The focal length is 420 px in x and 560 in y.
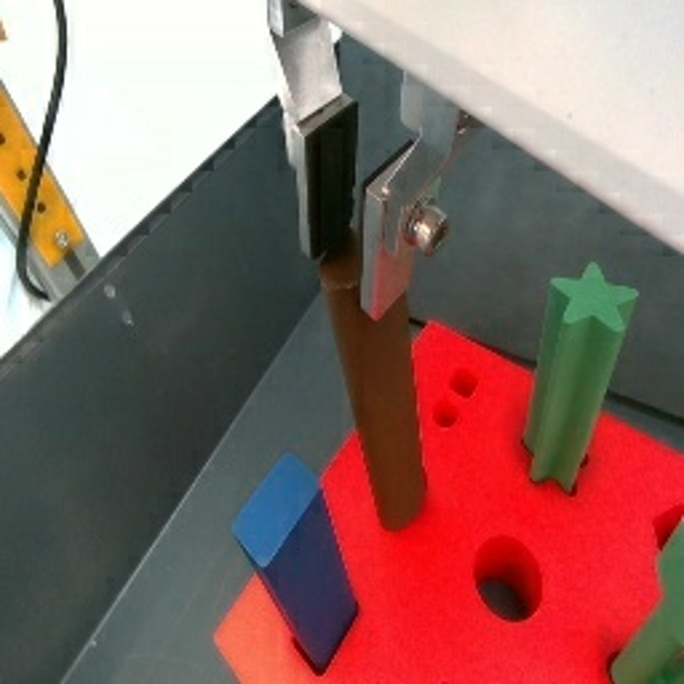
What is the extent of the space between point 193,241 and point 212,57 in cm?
18.8

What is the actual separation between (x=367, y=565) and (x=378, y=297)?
154 mm

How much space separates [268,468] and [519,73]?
1.046 feet

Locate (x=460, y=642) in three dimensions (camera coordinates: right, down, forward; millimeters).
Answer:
(65, 116, 213)

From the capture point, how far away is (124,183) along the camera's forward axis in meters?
0.382

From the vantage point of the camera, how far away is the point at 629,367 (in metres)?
0.315

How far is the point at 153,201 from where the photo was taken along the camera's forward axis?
404 mm

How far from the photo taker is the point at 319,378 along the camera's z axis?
15.52 inches

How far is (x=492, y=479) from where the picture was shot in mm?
257

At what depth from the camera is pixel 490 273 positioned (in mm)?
366

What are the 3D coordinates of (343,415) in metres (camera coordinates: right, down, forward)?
(0.008, 0.048, 0.366)

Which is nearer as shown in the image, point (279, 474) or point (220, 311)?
point (279, 474)

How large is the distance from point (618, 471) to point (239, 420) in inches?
11.47

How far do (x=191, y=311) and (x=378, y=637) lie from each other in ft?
0.769

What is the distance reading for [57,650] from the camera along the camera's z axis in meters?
0.285

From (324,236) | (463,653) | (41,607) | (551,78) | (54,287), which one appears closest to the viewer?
(551,78)

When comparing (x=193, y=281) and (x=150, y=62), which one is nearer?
(x=193, y=281)

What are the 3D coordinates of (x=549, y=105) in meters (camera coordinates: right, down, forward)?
(0.033, -0.027, 0.063)

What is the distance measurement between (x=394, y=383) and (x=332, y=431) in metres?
0.183

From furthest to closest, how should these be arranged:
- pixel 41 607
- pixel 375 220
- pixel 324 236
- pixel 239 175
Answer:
1. pixel 239 175
2. pixel 41 607
3. pixel 324 236
4. pixel 375 220

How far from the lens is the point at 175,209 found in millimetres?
328

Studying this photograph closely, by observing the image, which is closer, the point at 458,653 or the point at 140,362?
the point at 458,653

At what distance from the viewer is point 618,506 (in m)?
0.234
